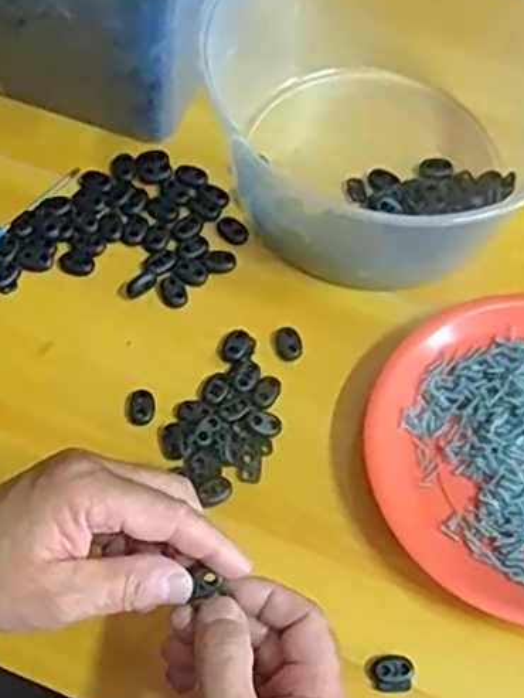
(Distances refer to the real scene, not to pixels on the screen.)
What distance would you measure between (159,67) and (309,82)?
13.6 cm

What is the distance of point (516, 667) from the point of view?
43.0 centimetres

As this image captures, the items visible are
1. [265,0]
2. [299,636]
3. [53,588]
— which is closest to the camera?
[53,588]

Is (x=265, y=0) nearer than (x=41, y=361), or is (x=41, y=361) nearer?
(x=41, y=361)

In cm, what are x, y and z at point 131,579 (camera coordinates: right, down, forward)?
(-5.5, 9.8, 34.0)

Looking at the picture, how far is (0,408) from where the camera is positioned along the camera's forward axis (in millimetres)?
490

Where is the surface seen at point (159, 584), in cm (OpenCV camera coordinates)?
(-4.4, 10.1, 34.6)

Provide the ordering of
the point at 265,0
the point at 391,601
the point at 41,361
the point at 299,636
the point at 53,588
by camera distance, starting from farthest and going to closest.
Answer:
the point at 265,0 → the point at 41,361 → the point at 391,601 → the point at 299,636 → the point at 53,588

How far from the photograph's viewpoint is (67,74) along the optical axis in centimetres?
59.6

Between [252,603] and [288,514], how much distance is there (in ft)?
0.345

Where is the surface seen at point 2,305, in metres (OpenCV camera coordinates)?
(-0.162, -0.026, 0.522)

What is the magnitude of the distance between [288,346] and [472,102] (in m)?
0.250

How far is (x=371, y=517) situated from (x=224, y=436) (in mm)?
97

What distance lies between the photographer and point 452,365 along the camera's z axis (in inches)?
19.86

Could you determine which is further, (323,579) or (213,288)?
(213,288)

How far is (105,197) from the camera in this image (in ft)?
1.841

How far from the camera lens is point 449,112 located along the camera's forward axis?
612 millimetres

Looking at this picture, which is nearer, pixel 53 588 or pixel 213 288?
pixel 53 588

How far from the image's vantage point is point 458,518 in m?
0.463

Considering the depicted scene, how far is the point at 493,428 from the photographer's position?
48.3 centimetres

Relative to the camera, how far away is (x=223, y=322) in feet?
1.702

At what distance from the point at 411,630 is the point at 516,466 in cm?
11.1

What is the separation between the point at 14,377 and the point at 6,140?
18.0 cm
